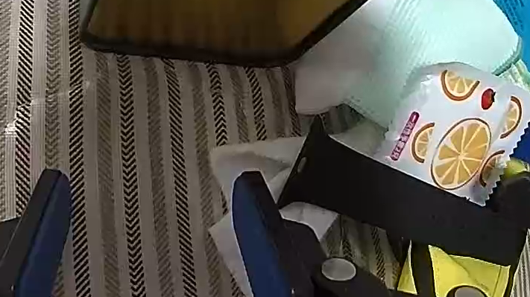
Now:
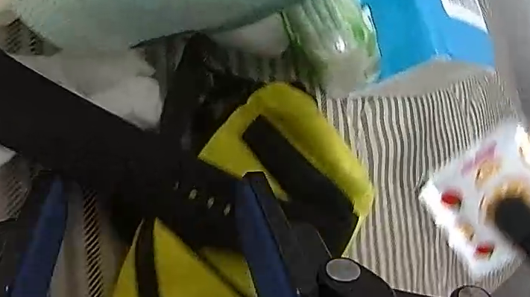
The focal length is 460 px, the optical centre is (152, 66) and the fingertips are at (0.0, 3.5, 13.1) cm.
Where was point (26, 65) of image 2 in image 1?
[353, 149]
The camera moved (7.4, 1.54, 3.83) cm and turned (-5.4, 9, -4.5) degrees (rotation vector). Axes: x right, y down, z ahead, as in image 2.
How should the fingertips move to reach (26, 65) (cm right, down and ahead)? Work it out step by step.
In image 1: (353, 149)
Lens distortion: significant, but it mostly cancels in the depth
Corrected for the turn = (353, 149) rotated by (5.4, -9, 4.5) degrees = (265, 113)
Shift in x = 265 - 26 = 239 px
Pixels from centre = 265 - 152 = 113 px
Depth = (focal length * move right - pixels from centre * move ahead) / shift = (460 * 7.4 - 113 * 3.83) / 239 = (3404 - 432.79) / 239 = 2971.21 / 239 = 12.4 cm
Right of the camera = (x - centre x) * depth / focal length = (26 - 152) * 12.4 / 460 = -3.4 cm
Down from the camera = (y - centre y) * depth / focal length = (65 - 66) * 12.4 / 460 = 0.0 cm
Offset = (right, down, depth) - fingertips = (-3.4, 0.0, 12.4) - (0.0, 3.5, 13.1) = (-3.4, -3.5, -0.7) cm
Between the fingers? no
